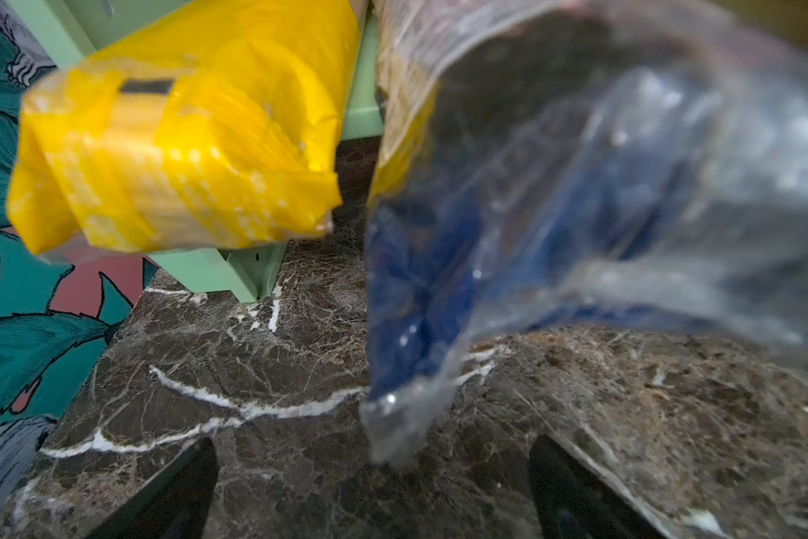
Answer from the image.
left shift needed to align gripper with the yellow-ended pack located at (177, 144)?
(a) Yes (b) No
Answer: (a)
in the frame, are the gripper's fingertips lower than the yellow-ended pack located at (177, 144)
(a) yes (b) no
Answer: (a)
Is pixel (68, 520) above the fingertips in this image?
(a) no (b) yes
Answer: (a)
